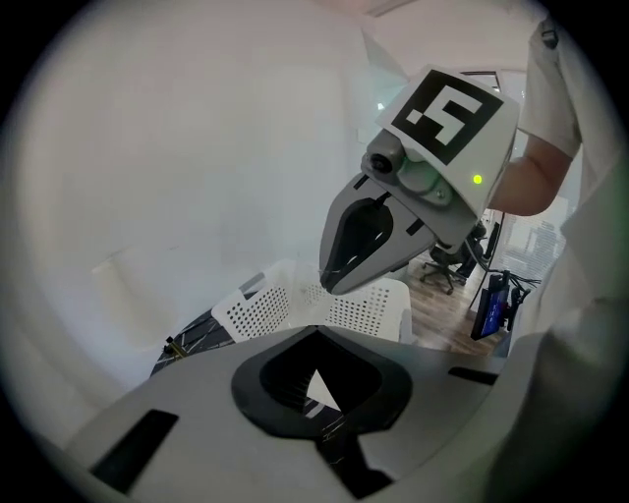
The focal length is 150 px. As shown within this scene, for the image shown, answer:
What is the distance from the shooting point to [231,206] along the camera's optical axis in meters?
0.507

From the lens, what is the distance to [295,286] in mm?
461

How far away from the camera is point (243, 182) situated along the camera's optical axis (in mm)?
504

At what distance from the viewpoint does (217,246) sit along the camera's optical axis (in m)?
0.515

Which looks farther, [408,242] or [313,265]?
[313,265]

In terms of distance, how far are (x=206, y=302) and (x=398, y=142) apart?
746 mm

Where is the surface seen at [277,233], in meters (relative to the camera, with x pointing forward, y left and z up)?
(0.661, 0.171, 0.088)

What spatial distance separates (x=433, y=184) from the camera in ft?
0.238

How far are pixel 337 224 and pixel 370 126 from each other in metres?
1.077

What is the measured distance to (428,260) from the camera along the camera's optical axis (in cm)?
190.3

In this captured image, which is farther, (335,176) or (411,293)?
(411,293)

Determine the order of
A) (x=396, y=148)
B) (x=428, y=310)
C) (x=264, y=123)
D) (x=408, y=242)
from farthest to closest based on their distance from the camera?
(x=428, y=310), (x=264, y=123), (x=408, y=242), (x=396, y=148)

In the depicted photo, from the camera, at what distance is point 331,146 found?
2.217ft

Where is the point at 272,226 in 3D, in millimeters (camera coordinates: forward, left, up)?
(636, 188, 116)

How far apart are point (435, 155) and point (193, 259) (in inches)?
26.45

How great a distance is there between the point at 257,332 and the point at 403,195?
437mm

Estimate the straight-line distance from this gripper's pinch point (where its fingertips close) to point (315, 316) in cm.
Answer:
39.6

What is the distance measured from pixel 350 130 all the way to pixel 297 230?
666 millimetres

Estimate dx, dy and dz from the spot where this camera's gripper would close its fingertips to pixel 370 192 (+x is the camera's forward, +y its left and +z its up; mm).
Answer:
(8, -39, 106)

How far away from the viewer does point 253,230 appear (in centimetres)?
58.7

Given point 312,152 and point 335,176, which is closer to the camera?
point 312,152

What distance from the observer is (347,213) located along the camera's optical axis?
0.432 feet

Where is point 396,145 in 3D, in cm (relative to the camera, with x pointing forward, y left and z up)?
(7.5, -5.1, 6.8)

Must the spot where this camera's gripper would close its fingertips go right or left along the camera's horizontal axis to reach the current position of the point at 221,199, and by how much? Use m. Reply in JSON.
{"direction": "left", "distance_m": 0.353}

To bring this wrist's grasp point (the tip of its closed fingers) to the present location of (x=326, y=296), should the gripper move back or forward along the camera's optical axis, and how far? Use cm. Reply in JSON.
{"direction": "forward", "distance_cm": 31.6}

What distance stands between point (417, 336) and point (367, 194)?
143.6 centimetres

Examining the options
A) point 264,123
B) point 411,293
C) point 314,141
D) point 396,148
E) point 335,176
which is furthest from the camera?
point 411,293
